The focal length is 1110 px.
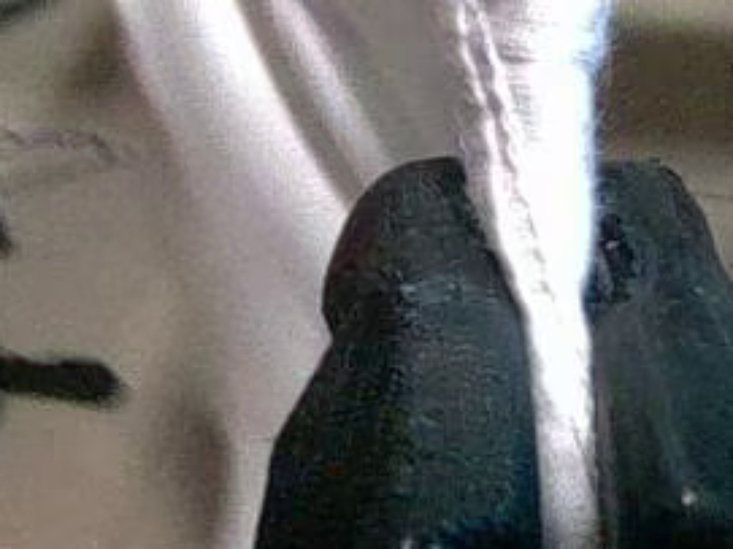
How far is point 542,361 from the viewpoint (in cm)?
6.6

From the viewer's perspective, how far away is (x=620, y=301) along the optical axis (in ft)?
0.222

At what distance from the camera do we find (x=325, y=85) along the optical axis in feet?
0.423

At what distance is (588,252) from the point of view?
0.069 meters

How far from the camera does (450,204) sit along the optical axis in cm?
7.2

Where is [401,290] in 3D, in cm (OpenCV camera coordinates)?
(0.2, 0.1, 6.9)

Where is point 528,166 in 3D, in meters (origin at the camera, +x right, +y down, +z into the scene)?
(0.011, -0.007, 0.070)

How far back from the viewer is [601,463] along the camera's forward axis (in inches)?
2.48

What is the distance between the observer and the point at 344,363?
0.071 m

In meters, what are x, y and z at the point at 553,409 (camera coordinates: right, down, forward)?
(0.011, 0.008, 0.065)

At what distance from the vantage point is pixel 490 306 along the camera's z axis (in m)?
0.068

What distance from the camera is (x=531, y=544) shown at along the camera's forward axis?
0.062m
